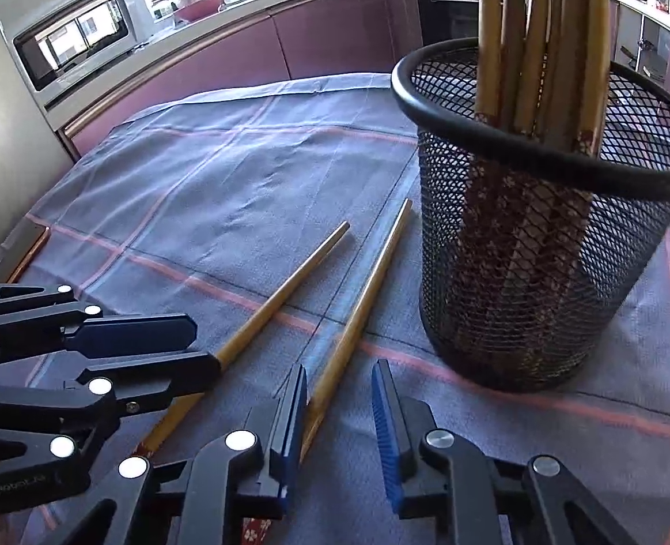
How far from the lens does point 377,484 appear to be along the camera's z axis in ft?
0.342

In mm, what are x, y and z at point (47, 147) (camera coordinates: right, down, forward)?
(-460, -207, 402)

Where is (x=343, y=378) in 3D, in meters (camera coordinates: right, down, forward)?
(0.003, 0.041, 0.134)

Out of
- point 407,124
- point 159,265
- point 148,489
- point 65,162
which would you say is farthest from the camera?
point 65,162

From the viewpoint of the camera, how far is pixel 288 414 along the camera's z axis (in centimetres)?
9.0

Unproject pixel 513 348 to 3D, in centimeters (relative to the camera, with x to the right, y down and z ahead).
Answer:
(5.6, 2.3, 10.0)

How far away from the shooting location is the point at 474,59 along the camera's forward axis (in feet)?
0.322

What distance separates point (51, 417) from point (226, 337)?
0.301 feet

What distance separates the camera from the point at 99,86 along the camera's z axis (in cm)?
51.6

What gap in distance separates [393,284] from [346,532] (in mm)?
105

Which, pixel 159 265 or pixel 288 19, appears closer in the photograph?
pixel 159 265

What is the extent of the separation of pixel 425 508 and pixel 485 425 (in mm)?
56

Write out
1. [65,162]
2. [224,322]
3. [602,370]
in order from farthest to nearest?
[65,162]
[224,322]
[602,370]

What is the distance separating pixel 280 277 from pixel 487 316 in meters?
0.105

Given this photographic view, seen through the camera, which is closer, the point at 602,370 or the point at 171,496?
the point at 171,496

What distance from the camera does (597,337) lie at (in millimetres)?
98

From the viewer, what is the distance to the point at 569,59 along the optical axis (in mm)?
79

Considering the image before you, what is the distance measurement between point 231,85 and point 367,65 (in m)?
1.008

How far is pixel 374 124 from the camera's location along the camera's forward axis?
0.815ft

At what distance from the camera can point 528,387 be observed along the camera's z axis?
0.111 m

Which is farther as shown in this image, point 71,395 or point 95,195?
point 95,195

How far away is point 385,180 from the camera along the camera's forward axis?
8.15 inches

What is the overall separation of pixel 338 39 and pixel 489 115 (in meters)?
1.504
